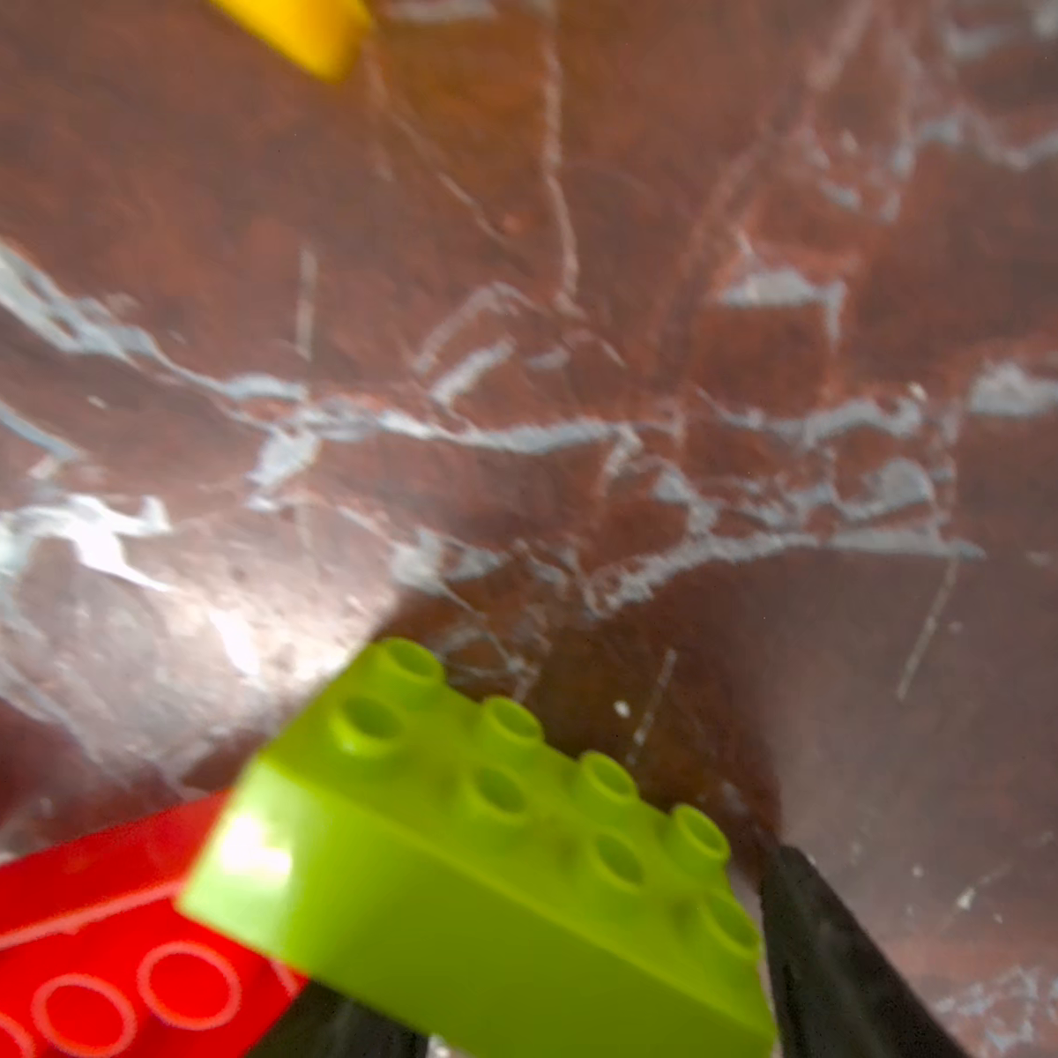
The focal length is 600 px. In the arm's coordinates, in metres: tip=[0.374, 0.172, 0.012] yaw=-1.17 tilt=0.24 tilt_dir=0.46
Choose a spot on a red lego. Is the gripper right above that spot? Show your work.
Red lego: pixel (50, 960)
Where the gripper would land: (601, 855)
Error right in the picture ≈ -0.073 m
Error up in the picture ≈ -0.001 m
Picture right, in the arm's axes = (cos(yaw), sin(yaw)) = (cos(-1.17), sin(-1.17)) = (0.390, -0.921)
Picture up, in the arm's axes = (-sin(yaw), cos(yaw)) = (0.921, 0.390)
Move = error right · picture right + error up · picture up = -0.073 · (0.390, -0.921) + (-0.001) · (0.921, 0.390) = (-0.029, 0.067) m
Goal = tip + move = (0.374, 0.172) + (-0.029, 0.067) = (0.345, 0.239) m
Length of the move = √((-0.029)² + 0.067²) = 0.073 m
Lined up (within 0.02 m)? 0.073 ≥ 0.02, so no
